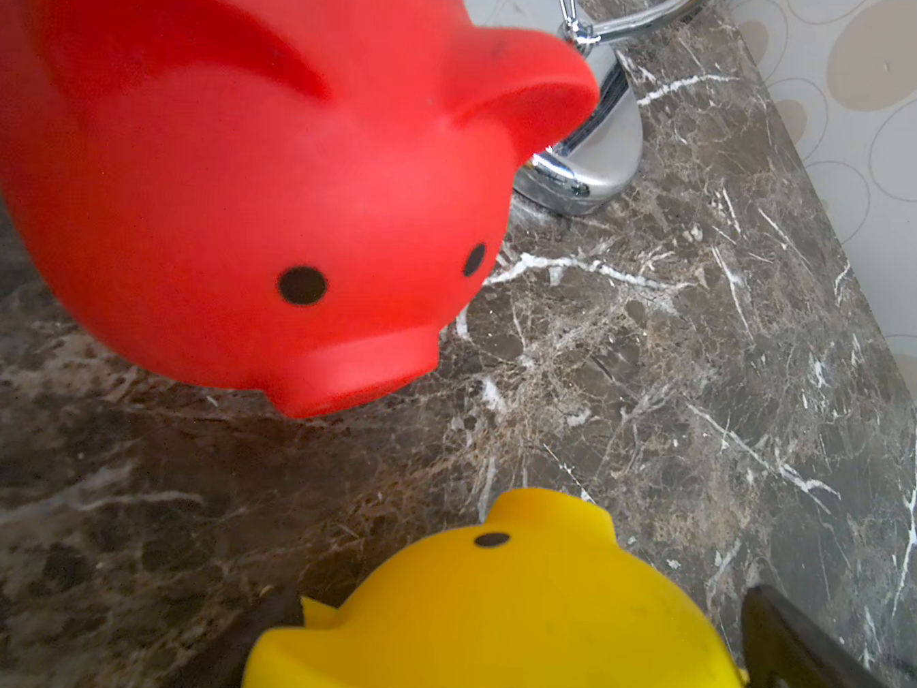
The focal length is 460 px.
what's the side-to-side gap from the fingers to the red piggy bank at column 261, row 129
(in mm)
Approximately 36 mm to the left.

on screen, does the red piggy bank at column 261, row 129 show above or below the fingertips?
In the image, the red piggy bank at column 261, row 129 is above the fingertips.

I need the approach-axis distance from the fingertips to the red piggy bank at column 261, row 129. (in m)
Roughly 0.007 m ahead of the tips.

